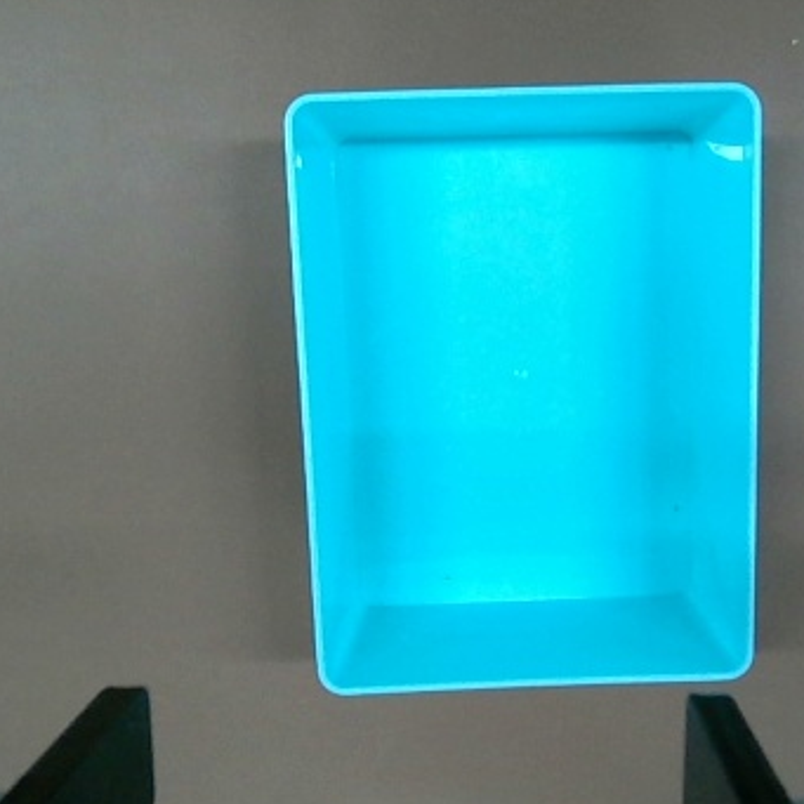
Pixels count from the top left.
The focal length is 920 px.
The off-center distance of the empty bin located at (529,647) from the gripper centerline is 3.9cm right.
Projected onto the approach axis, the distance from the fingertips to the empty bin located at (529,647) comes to 34.7cm.
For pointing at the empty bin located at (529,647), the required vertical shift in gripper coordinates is down.
